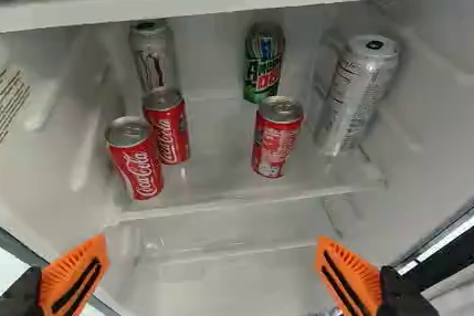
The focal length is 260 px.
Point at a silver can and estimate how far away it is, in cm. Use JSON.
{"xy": [153, 56], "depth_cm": 37.9}
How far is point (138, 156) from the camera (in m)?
0.306
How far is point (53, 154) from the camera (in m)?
0.253
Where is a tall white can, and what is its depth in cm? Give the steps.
Position in the image: (357, 94)
Endpoints: (331, 84), (377, 104)
Apparent size = √((377 − 331)² + (104 − 84)²) = 50 px
Physical size ≈ 6.2 cm
Depth = focal length × physical size / apparent size = 260 × 6.2 / 50 = 32.2 cm
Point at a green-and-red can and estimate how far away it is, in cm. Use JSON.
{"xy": [263, 61], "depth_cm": 42.9}
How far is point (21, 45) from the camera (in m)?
0.219
